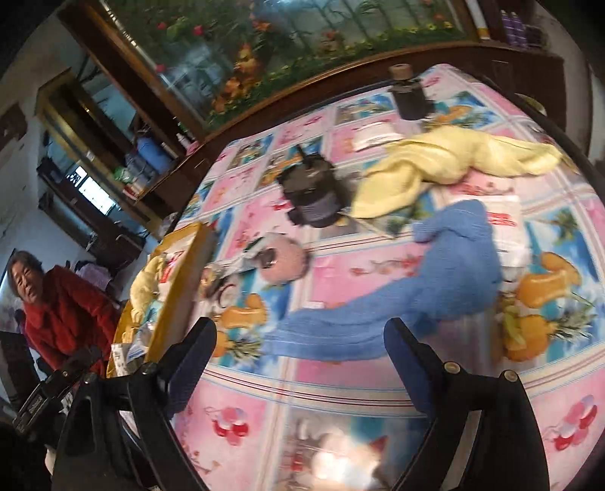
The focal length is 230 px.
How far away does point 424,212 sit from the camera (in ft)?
0.66

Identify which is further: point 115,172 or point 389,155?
point 115,172

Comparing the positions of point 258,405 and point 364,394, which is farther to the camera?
point 258,405

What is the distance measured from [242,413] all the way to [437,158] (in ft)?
0.95

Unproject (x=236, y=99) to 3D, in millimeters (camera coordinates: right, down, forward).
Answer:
(-371, -923, 1119)

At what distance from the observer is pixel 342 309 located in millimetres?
181

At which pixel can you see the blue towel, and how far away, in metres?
(434, 286), 0.128 metres

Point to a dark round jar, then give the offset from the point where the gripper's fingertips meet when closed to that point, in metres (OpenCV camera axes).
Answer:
(412,101), offset (0.173, -0.276, 0.141)

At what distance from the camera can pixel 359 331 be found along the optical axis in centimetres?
16.2

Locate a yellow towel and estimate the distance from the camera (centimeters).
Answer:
(446,159), 16.8 centimeters

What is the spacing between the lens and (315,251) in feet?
0.80

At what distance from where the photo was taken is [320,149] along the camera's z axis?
37.1cm

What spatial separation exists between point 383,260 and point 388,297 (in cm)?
4.5

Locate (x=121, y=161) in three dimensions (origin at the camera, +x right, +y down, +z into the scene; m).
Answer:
(-1.657, -0.885, 1.567)

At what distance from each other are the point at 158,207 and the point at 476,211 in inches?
91.40

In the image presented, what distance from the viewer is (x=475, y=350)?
0.12 meters

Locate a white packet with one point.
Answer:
(508, 226)

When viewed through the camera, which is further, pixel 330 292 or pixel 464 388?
pixel 330 292

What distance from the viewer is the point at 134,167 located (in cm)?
138.8

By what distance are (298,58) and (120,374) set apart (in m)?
1.43

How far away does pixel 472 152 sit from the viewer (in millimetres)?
164
